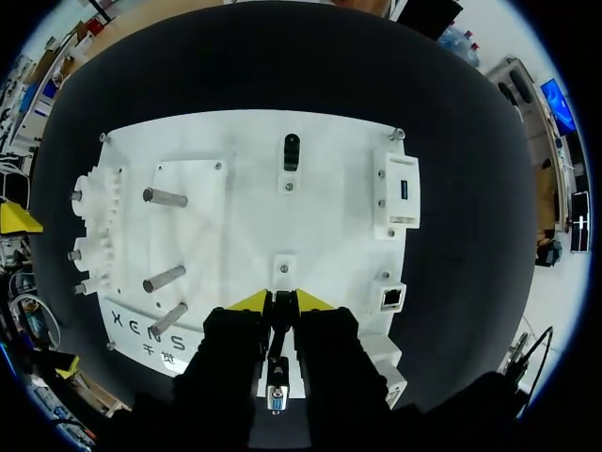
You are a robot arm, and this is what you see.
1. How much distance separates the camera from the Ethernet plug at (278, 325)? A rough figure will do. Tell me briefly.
It's about 9 centimetres away.
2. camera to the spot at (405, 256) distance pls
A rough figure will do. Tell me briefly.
Its depth is about 14 centimetres.
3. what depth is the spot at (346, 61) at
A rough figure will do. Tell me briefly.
Maybe 14 centimetres.
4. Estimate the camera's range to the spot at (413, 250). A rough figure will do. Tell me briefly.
Estimated at 14 centimetres.
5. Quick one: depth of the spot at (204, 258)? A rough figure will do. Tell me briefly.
Around 13 centimetres.
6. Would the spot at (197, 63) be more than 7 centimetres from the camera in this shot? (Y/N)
Y.
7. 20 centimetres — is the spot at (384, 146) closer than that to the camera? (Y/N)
Y.
